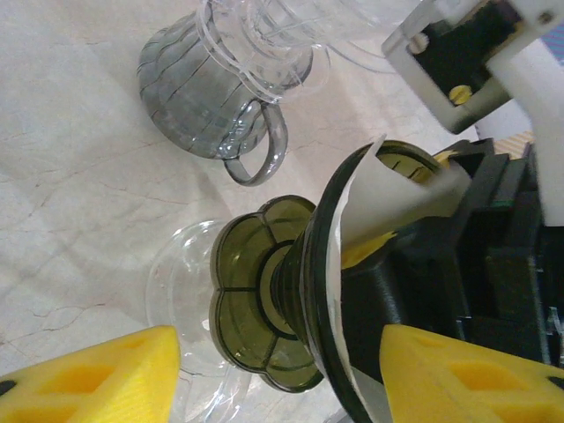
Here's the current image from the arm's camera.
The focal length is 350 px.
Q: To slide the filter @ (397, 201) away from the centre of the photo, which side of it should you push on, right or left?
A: left
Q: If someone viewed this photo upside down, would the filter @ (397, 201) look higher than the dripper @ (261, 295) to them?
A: no
